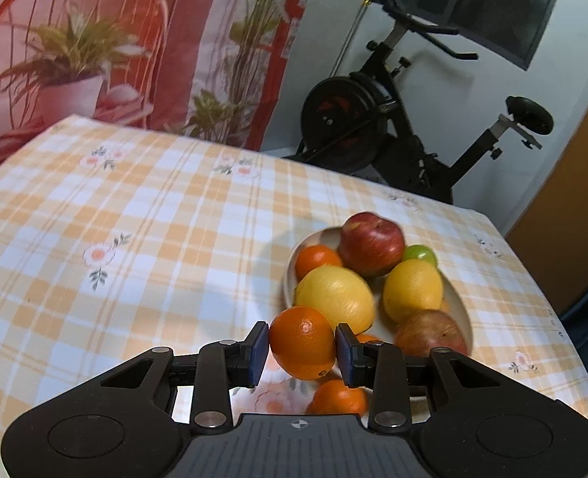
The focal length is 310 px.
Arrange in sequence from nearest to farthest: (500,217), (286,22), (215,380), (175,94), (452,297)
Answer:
1. (215,380)
2. (452,297)
3. (175,94)
4. (286,22)
5. (500,217)

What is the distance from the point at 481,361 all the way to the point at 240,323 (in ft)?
0.828

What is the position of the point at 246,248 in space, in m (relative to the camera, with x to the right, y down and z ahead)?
(-0.046, 0.009, 0.294)

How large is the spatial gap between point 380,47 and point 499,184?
0.804m

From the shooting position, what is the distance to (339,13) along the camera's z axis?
1.253 meters

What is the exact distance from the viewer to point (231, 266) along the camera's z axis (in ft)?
0.889

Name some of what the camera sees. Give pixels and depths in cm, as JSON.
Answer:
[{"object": "exercise bike", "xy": [399, 123], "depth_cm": 116.2}, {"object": "worktop", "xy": [142, 233], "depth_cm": 26.7}]

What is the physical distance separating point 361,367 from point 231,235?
0.744 feet

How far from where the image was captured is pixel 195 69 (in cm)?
64.8

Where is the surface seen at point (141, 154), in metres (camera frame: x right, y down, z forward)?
(-0.209, -0.118, 0.371)

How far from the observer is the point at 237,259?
27.9 centimetres

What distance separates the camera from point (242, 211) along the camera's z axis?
0.337m

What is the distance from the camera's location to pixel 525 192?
3.499ft

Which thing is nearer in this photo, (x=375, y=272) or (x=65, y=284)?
(x=65, y=284)

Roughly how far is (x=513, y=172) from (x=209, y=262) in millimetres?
1373

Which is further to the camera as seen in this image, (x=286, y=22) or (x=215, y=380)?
(x=286, y=22)

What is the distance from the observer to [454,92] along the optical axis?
116.7 centimetres

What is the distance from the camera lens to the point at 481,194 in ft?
4.040
